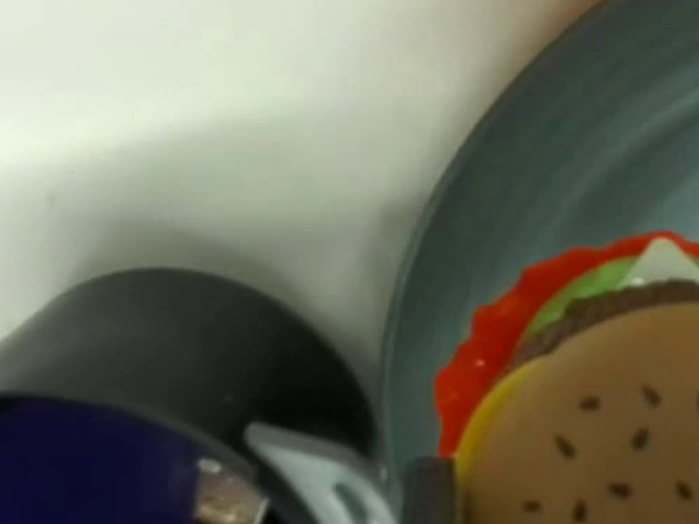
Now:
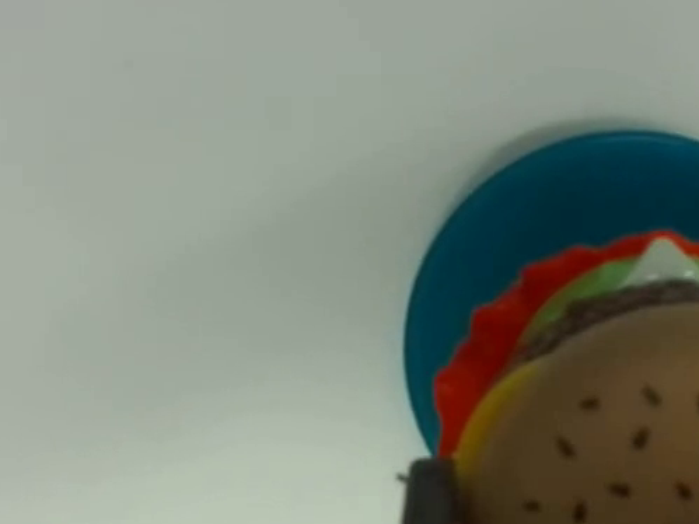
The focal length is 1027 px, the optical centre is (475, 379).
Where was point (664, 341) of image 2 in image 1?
moved
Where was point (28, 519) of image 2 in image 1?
out of view
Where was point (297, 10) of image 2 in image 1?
out of view
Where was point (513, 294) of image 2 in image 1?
moved
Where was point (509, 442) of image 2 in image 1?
moved
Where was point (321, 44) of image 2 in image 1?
out of view
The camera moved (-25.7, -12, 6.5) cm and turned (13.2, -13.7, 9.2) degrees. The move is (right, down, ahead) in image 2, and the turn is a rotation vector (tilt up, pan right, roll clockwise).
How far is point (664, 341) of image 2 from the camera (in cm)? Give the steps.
Same point in image 1: it moved, so can't triangulate
Depth ≈ 13.9 cm
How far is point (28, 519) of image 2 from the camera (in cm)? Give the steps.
Same point in image 1: out of view, so can't triangulate
Depth ≈ 27.3 cm
